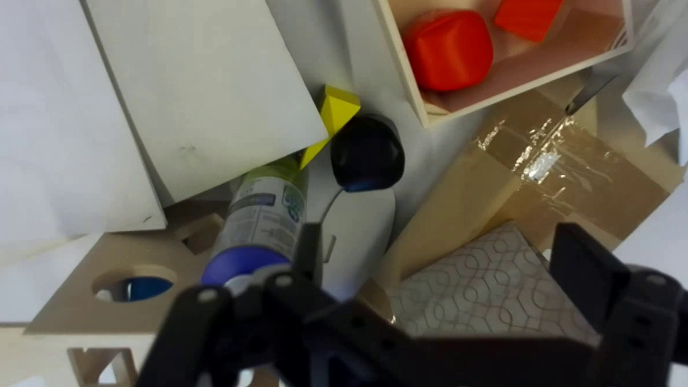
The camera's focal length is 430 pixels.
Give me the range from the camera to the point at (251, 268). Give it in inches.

About 8in.

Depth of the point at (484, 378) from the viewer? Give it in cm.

The point at (484, 378) sits about 8cm away.

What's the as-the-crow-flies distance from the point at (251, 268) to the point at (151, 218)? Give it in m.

Close to 0.12m.

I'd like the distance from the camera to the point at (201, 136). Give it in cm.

Close to 28cm.

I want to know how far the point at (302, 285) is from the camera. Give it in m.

The point at (302, 285) sits about 0.11m away.

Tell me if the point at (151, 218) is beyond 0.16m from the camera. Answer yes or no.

yes

